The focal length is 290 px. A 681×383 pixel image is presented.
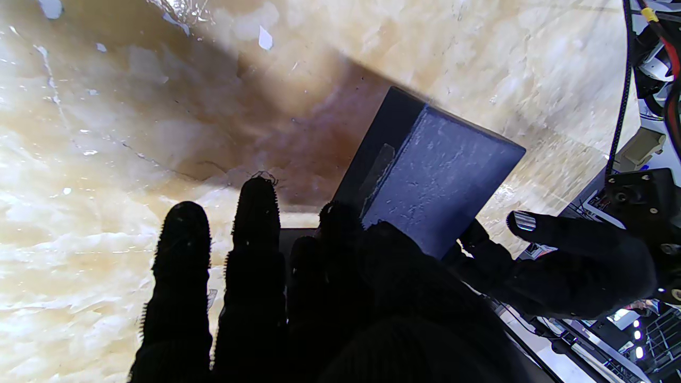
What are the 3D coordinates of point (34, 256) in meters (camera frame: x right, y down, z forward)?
(-0.176, 0.040, 0.172)

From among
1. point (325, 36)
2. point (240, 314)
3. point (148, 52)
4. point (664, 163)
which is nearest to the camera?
point (240, 314)

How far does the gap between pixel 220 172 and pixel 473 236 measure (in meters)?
0.198

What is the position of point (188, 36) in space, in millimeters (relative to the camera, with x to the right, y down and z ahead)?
(-69, -77, 145)

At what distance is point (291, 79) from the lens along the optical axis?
0.605 feet

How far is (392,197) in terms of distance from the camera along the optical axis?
143mm

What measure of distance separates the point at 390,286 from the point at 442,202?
0.120 metres

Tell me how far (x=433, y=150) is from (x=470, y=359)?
0.342ft

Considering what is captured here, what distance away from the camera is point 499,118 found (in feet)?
1.101

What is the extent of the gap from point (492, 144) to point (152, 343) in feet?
0.651

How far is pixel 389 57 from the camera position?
210 millimetres

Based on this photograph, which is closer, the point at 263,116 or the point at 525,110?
the point at 263,116

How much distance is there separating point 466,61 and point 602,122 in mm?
461

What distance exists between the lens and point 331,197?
0.895ft

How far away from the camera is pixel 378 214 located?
14.5cm

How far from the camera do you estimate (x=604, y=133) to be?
1.851 ft

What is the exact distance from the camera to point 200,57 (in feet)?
0.501

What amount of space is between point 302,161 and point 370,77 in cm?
8.0

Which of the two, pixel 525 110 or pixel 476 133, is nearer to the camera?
pixel 476 133

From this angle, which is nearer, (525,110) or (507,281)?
(507,281)

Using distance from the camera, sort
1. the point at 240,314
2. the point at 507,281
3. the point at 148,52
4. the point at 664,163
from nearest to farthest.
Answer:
the point at 240,314
the point at 148,52
the point at 507,281
the point at 664,163

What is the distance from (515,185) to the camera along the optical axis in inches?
19.36

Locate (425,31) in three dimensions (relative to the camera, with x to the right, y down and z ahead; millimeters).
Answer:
(72, -116, 212)
